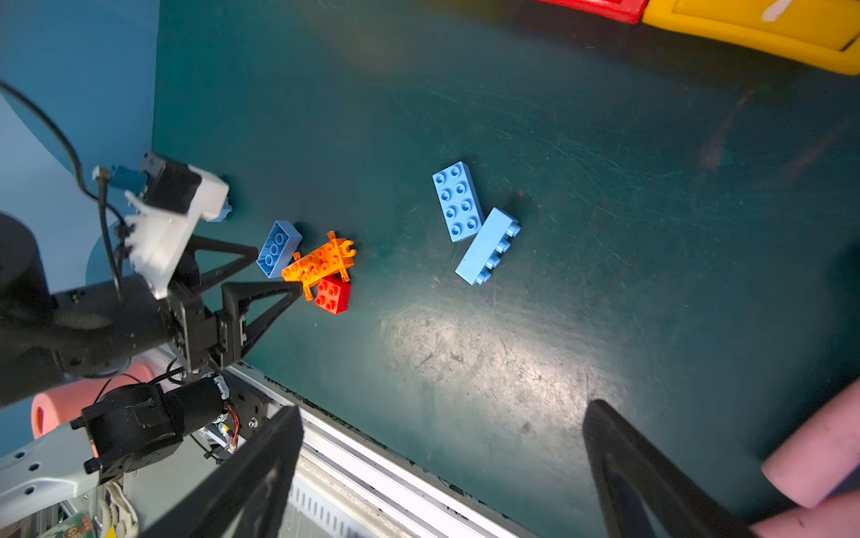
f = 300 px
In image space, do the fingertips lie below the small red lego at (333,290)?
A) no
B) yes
B
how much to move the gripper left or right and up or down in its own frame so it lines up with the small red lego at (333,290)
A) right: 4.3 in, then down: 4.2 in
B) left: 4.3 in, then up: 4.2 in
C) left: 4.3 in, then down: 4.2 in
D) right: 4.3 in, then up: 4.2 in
C
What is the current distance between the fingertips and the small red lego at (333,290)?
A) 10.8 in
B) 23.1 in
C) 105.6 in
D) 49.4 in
A
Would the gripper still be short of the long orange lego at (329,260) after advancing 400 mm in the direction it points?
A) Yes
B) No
B
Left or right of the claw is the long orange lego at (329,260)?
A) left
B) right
A
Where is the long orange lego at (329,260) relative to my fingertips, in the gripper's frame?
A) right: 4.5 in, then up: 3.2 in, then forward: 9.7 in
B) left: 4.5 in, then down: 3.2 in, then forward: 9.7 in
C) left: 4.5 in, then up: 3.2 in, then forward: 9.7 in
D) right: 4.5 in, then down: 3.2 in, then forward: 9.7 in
B
